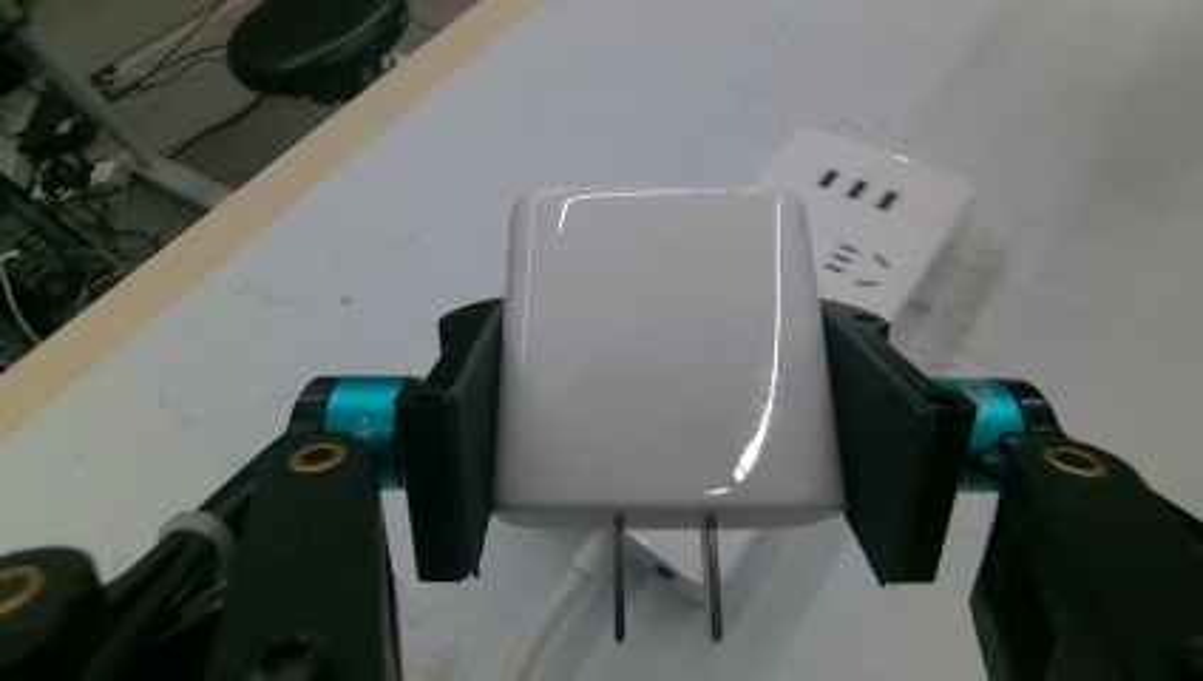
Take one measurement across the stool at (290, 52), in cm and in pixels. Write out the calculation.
Actual size ≈ 25.7 cm
Edge pixels: (228, 52), (387, 52)
Apparent size = 387 - 228 = 159 px
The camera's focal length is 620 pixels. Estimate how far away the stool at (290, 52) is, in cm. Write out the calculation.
Distance = focal length * actual size / apparent size = 620 * 25.7 / 159 = 100.2 cm
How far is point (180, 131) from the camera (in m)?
1.639
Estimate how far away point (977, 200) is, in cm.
30.3
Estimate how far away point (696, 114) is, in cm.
37.0
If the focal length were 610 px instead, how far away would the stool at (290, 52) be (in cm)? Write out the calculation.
Distance = focal length * actual size / apparent size = 610 * 25.7 / 159 = 98.6 cm
